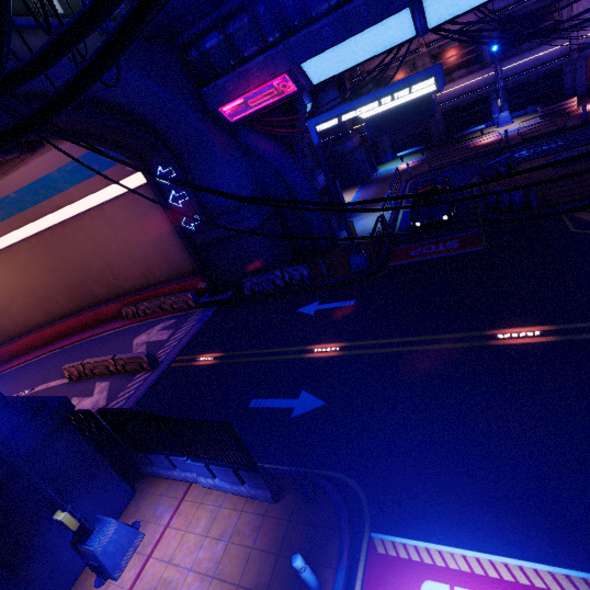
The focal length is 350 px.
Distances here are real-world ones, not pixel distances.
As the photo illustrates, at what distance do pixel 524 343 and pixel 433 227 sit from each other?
9958 mm

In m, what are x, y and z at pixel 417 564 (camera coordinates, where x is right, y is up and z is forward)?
(2.31, -5.09, 6.82)

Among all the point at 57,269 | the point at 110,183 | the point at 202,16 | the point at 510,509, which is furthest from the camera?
the point at 57,269

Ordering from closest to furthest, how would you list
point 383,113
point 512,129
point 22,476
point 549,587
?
point 549,587
point 22,476
point 383,113
point 512,129

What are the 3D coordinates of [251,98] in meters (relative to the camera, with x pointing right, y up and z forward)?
(-2.07, 9.37, 16.39)

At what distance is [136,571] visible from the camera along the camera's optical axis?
8.69 m

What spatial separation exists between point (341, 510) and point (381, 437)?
214 centimetres

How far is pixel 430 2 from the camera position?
12.4 m

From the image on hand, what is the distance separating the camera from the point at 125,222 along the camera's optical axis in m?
22.6

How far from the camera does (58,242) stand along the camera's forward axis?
957 inches

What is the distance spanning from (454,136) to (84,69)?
3286cm

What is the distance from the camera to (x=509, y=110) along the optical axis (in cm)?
2968

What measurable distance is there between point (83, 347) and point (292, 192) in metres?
17.9

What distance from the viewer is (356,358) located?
1236 centimetres

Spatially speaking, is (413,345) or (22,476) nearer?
(22,476)

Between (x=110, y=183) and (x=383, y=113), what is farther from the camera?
(x=110, y=183)

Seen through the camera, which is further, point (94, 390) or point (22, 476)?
point (94, 390)

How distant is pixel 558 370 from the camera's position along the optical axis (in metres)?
9.00

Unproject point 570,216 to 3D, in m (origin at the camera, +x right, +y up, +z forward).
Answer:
(11.40, 3.26, 14.51)

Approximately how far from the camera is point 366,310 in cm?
1455

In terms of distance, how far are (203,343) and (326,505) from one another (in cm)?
1118

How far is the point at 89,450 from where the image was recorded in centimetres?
980

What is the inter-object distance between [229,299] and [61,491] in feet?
41.5
